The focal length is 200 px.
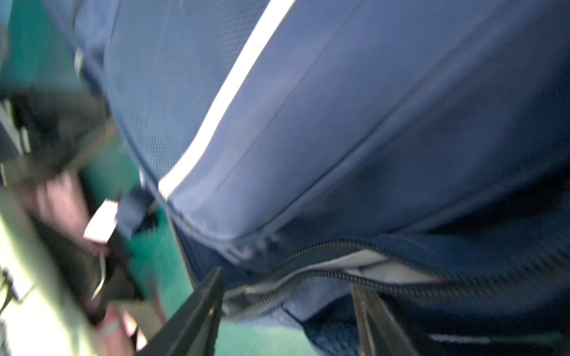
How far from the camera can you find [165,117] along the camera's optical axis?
11.8 cm

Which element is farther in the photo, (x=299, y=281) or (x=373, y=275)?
(x=299, y=281)

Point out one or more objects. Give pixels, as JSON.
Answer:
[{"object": "zipper", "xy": [311, 249]}]

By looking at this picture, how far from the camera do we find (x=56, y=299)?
0.23 metres

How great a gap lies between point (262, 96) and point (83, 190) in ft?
1.25

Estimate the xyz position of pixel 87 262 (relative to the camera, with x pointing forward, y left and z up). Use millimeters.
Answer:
(240, 237, -102)

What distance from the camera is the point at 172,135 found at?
11.9 cm

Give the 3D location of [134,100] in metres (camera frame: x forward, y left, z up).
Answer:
(0.130, 0.098, 0.044)

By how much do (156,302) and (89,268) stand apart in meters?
0.09

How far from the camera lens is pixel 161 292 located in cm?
23.8

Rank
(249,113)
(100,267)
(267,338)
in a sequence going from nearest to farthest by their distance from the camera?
(249,113)
(267,338)
(100,267)

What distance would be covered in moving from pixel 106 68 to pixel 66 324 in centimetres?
26.5

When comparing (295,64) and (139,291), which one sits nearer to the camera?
(295,64)

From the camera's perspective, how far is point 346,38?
0.06 m

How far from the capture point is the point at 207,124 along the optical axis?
0.335ft

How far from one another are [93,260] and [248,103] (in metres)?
0.29

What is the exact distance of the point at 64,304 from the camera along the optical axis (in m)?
0.23

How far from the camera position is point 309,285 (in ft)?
0.34
